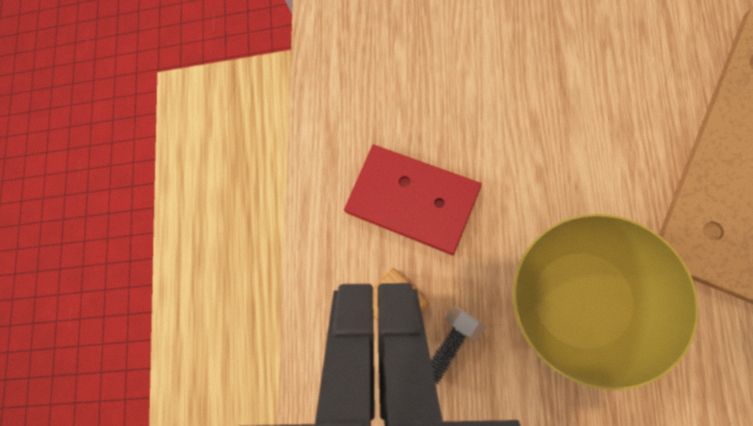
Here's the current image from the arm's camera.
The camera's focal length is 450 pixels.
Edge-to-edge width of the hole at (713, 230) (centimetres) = 1.1
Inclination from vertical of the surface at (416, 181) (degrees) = 90
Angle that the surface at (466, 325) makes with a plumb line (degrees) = 90
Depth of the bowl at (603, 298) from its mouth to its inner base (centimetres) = 3.4
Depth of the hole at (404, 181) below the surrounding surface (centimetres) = 0.4
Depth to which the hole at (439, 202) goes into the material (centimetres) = 0.6
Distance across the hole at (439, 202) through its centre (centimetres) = 0.6
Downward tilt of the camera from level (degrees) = 75
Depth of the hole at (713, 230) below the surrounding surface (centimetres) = 0.3
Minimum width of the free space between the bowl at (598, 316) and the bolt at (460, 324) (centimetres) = 2.0
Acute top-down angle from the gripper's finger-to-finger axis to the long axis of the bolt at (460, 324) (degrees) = 54
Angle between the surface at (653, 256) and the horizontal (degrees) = 71
